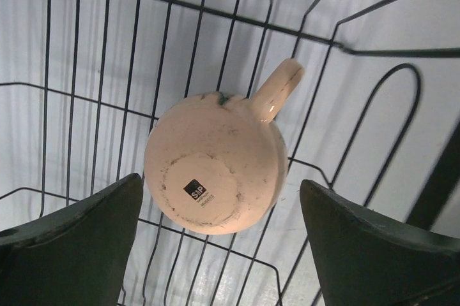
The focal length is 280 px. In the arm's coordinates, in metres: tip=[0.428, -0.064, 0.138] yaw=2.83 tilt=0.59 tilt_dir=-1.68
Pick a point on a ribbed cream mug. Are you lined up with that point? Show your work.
Ribbed cream mug: pixel (216, 156)
Where the gripper would land: (238, 134)
Offset right in the image ≈ -0.004 m
Offset up in the image ≈ 0.015 m, after correcting for the viewing angle (in raw pixels, the point is below the landing spot)
Image right, in the arm's axes = (cos(yaw), sin(yaw)) = (cos(2.83), sin(2.83)) = (-0.952, 0.307)
Image up, in the arm's axes = (-sin(yaw), cos(yaw)) = (-0.307, -0.952)
Move = offset right × image right + offset up × image up = -0.004 × (-0.952, 0.307) + 0.015 × (-0.307, -0.952) = (-0.001, -0.016) m
Goal = tip + move = (0.428, -0.064) + (-0.001, -0.016) = (0.427, -0.080) m
Distance to move = √((-0.001)² + (-0.016)²) = 0.016 m
Lined up (within 0.02 m)? 0.016 < 0.02, so yes
